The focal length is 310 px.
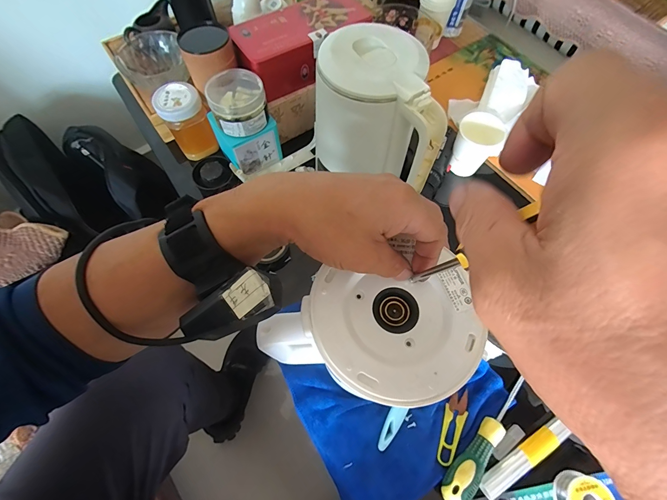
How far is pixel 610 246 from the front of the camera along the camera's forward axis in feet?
0.23

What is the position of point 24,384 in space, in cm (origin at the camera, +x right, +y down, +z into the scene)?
(-21.3, 9.3, 21.6)

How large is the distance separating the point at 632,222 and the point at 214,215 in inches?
7.80

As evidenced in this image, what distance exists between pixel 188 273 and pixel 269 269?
261mm

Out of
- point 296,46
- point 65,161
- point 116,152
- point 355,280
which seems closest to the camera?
point 355,280

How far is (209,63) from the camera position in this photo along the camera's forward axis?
459 mm

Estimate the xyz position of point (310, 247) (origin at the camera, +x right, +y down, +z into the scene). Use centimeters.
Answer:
(-1.5, -0.2, 21.2)

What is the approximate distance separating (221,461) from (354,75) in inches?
35.09

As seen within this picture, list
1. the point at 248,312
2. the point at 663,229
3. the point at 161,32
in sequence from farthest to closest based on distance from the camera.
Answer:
the point at 161,32
the point at 248,312
the point at 663,229

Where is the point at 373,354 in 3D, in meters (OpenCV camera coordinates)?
(0.031, 0.079, 0.238)

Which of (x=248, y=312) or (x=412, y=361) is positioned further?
(x=412, y=361)

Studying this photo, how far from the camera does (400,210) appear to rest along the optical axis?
0.21 meters

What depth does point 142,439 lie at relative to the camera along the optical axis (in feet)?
1.10

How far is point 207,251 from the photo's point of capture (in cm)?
20.8

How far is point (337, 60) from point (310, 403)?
0.42m

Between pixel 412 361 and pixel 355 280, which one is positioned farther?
pixel 355 280

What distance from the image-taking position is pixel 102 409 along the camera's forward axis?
32.1 cm

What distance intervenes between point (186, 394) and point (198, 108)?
1.358 feet

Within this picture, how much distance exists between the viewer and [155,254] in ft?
0.69

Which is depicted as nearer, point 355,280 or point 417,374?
point 417,374

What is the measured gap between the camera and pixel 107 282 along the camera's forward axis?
0.677 ft

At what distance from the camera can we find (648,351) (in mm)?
63

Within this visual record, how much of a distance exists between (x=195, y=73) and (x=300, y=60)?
0.16 m
